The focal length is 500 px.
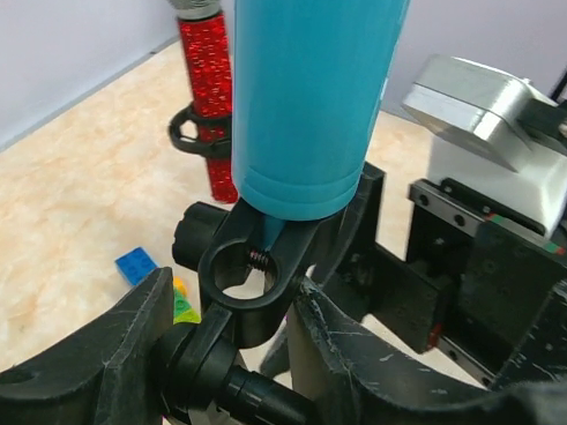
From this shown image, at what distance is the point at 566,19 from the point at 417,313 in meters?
0.532

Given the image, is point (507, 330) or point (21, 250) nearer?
point (507, 330)

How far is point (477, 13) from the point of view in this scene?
0.677m

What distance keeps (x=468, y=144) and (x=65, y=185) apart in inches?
22.13

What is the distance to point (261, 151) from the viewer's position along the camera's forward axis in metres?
0.111

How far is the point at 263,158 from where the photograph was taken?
0.111m

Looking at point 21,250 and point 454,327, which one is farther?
point 21,250

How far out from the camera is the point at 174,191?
2.086ft

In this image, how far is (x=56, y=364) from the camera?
2.99 inches

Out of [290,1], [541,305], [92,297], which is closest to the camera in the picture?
[290,1]

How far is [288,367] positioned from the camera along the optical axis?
27.0 centimetres

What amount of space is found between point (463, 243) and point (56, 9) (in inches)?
27.19

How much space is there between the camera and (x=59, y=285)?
528mm

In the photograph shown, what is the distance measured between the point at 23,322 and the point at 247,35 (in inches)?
19.76

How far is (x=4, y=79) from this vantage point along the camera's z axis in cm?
67.2

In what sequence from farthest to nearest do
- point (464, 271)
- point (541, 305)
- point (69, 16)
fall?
point (69, 16) → point (464, 271) → point (541, 305)

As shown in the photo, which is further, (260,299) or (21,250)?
(21,250)

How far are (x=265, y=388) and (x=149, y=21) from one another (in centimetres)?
88.4

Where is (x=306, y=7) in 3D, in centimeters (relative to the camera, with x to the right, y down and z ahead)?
(0.4, -3.5, 8.6)

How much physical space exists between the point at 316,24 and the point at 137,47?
0.870 meters

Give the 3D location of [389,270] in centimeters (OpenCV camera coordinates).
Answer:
(5.5, 3.1, 26.8)

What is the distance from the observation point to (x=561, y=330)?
0.602 feet

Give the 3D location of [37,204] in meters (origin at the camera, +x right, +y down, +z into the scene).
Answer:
(-0.316, -0.010, 0.609)
